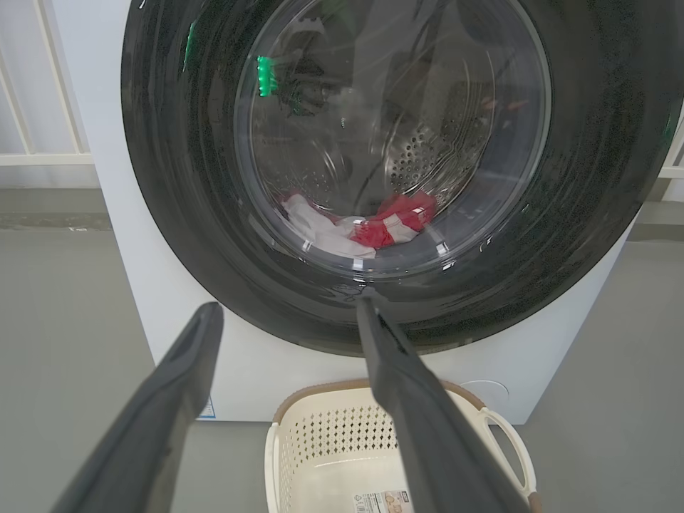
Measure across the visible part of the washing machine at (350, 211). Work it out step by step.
True size ≈ 51.2 cm
Endpoints: (109, 211), (636, 211)
Size in the image = 636 - 109 = 527 px
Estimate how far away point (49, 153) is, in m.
1.046
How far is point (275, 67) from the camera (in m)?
0.328
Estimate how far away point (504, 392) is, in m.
0.501
